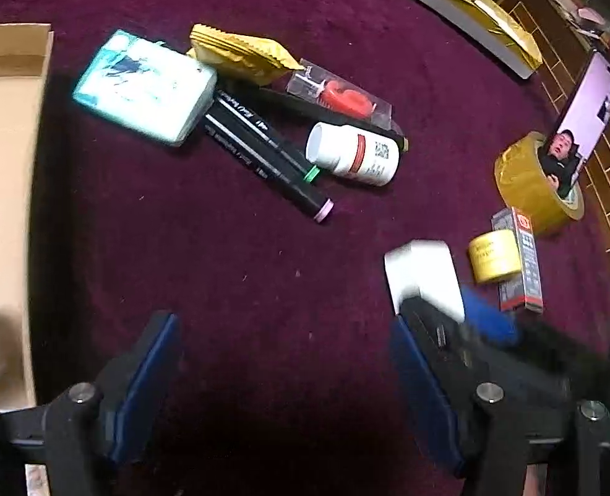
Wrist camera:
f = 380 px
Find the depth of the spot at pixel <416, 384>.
3.7 inches.

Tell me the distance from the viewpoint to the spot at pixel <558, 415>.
2.8 inches.

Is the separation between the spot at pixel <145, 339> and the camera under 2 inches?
Nope.

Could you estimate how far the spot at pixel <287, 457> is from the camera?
6.9 inches.

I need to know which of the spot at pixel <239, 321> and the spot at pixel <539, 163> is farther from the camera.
The spot at pixel <539, 163>.

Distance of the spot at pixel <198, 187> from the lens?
8.3 inches.

